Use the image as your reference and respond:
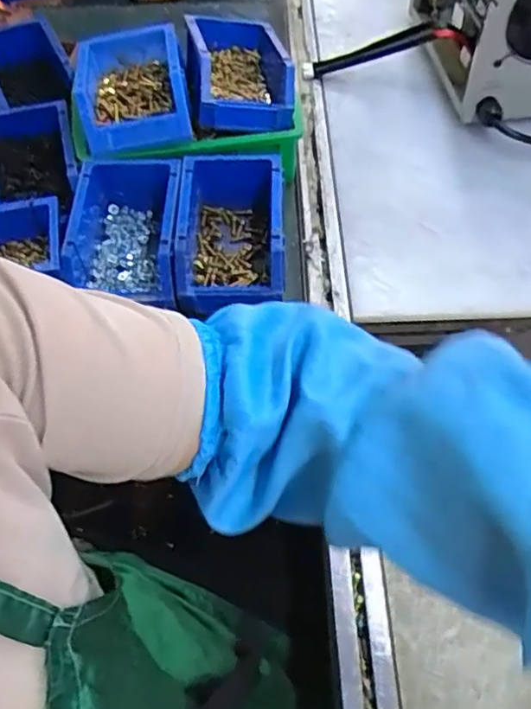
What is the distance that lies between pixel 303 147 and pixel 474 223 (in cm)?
24.0

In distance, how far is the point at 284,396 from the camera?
0.27 metres

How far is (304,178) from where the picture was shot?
740 millimetres

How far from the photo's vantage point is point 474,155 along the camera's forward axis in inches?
29.33

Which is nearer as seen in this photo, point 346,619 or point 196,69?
point 346,619

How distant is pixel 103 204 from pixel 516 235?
0.45m

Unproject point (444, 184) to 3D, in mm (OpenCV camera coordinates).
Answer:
(213, -201, 714)

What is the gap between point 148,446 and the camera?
259mm

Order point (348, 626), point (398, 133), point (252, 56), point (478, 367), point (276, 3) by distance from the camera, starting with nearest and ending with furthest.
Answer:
point (478, 367), point (348, 626), point (252, 56), point (398, 133), point (276, 3)

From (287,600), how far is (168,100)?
0.54 metres

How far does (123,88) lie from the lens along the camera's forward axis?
2.159 ft

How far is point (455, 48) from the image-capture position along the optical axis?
815 mm

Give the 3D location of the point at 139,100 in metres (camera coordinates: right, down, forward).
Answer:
(-0.133, -0.268, 0.641)

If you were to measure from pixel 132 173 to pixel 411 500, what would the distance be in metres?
0.51

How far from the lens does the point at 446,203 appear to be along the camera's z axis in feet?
2.27

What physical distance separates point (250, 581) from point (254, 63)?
586 millimetres

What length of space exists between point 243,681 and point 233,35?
0.70m

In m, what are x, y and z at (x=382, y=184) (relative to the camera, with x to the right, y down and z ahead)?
(0.144, -0.208, 0.737)

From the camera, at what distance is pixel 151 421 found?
254 mm

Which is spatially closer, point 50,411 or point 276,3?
point 50,411

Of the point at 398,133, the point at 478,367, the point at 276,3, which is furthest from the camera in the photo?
the point at 276,3

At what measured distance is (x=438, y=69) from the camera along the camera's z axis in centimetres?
82.2
